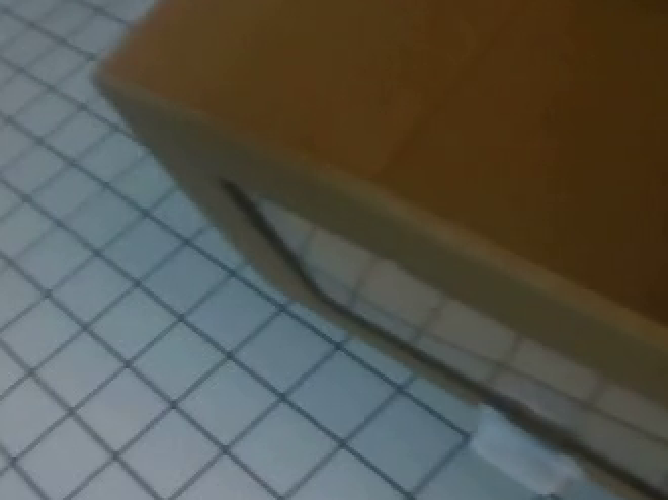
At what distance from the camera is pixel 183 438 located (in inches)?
24.74

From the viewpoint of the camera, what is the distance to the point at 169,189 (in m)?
0.79

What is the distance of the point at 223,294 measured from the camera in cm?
69.8

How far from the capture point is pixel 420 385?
0.60 m

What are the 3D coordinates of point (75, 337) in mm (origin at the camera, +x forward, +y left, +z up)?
(712, 150, -51)

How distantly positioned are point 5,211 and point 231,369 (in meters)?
0.26

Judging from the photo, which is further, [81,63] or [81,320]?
[81,63]

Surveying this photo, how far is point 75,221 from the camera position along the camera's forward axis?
79.6 cm

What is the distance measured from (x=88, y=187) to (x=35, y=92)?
0.15 m

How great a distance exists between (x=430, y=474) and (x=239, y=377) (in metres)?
0.13

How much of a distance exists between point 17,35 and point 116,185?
27.0 cm

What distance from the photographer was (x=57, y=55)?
966 mm

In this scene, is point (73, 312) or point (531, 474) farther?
point (73, 312)

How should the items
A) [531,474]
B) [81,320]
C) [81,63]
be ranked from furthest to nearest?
[81,63]
[81,320]
[531,474]

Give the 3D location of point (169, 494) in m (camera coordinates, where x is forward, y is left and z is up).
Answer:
(0.604, 0.081, -0.121)

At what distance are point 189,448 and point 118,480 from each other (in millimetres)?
39

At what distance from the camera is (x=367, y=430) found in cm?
59.3

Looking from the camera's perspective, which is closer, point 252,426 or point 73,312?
point 252,426

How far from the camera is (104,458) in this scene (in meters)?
0.64

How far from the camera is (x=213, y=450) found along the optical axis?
2.021ft

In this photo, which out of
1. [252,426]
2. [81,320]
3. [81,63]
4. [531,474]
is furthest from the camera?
[81,63]

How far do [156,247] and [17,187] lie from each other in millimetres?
155

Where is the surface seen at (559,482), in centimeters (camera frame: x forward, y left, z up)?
(53.3, -9.8, -10.2)
